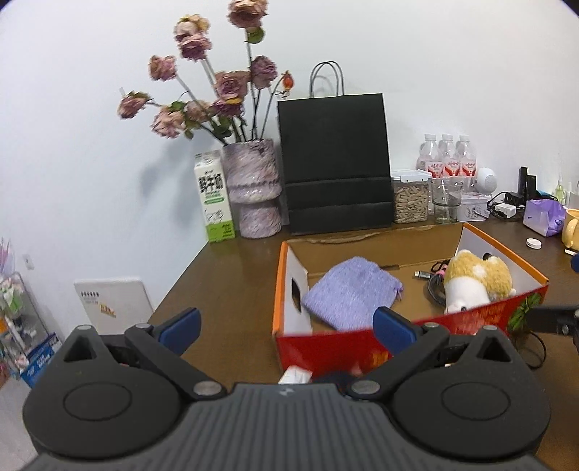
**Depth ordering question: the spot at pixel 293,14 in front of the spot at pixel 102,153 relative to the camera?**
Yes.

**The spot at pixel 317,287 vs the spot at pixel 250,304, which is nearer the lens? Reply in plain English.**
The spot at pixel 317,287 is nearer.

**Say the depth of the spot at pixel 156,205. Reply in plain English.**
It's about 79.6cm away.

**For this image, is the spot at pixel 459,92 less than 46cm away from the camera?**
No.

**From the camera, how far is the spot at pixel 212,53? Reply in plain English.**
Roughly 61.5cm from the viewpoint.

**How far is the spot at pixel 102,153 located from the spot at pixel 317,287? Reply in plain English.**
I'd say 85.8cm.

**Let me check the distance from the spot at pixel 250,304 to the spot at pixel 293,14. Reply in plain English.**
Just about 75.6cm.

